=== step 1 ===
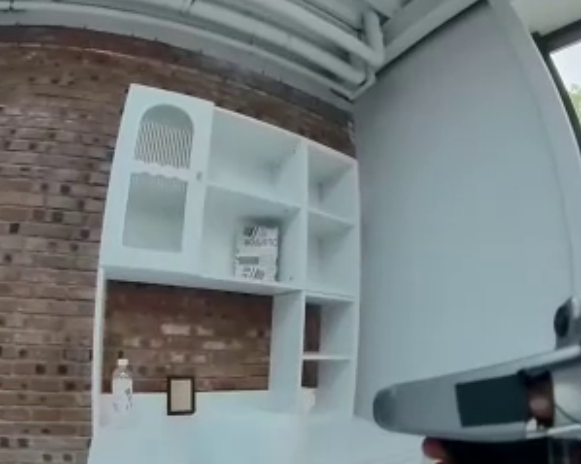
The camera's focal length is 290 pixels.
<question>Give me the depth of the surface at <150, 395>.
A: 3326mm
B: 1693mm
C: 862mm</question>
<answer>C</answer>
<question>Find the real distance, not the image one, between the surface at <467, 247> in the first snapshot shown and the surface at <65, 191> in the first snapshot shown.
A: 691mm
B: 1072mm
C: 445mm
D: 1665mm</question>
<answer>D</answer>
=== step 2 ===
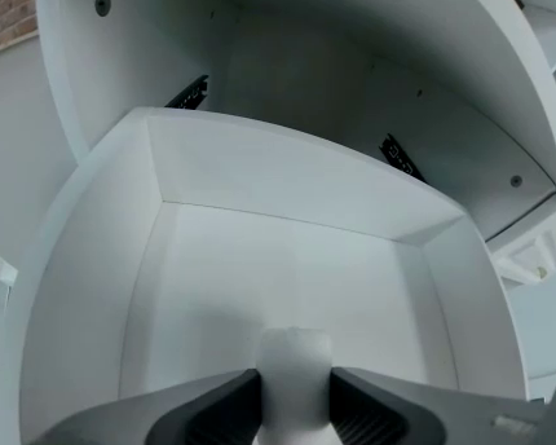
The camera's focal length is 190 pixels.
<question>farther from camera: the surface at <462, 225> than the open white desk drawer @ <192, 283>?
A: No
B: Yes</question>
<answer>B</answer>
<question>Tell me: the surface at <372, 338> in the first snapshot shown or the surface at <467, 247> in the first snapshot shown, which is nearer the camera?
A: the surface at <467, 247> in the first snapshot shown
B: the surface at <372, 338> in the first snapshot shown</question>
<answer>A</answer>
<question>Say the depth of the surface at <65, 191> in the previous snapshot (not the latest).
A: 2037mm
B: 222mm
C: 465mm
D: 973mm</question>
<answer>D</answer>
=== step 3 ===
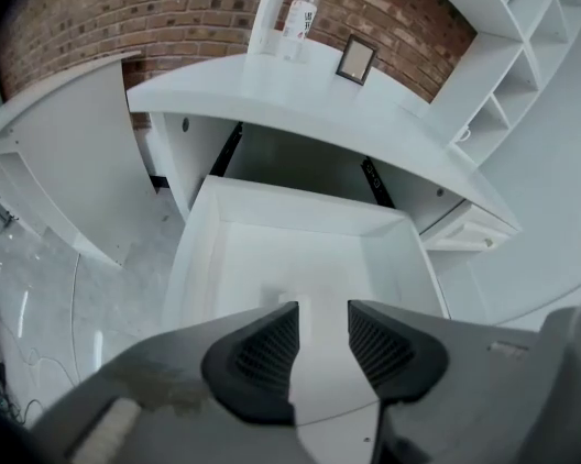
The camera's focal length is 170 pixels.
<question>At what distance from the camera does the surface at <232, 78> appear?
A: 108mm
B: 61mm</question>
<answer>A</answer>
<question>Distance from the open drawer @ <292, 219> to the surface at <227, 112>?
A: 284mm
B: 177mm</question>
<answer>B</answer>
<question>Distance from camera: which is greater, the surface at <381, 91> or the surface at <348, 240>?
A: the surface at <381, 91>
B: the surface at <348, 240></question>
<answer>A</answer>
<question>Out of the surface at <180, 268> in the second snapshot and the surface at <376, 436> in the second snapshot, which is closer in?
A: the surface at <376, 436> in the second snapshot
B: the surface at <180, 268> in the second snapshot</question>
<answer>A</answer>
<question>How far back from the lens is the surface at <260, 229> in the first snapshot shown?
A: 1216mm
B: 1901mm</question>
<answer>A</answer>
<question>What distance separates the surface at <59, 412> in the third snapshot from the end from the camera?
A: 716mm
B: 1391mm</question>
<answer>A</answer>
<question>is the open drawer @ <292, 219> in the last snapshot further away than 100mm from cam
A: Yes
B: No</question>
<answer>A</answer>
